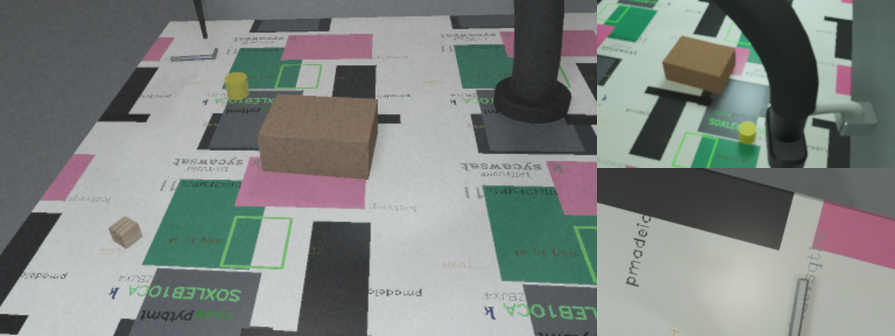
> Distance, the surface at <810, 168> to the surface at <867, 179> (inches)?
8.8
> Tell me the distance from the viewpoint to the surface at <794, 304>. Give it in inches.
7.0
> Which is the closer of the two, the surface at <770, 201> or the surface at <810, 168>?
surface at <770, 201>
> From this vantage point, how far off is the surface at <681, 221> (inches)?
7.5
